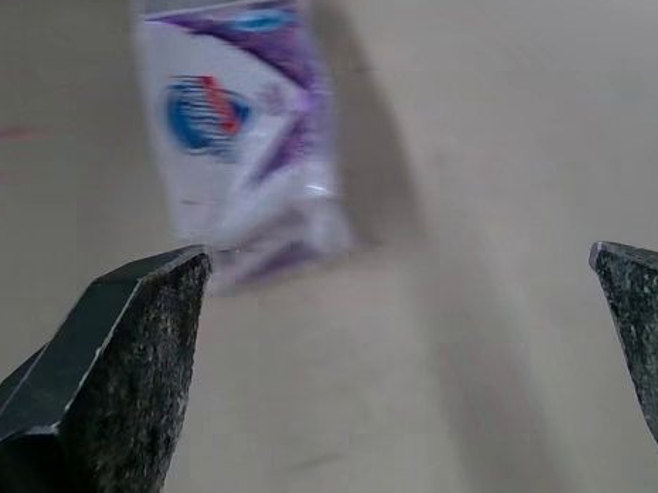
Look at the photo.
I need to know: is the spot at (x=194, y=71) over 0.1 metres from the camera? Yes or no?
yes

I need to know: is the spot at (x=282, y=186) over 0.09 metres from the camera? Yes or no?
yes

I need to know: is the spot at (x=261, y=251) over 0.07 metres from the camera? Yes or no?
yes

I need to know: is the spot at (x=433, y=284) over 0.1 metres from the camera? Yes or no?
yes

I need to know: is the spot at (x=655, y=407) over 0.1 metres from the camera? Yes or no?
no

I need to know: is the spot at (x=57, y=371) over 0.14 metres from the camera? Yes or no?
no

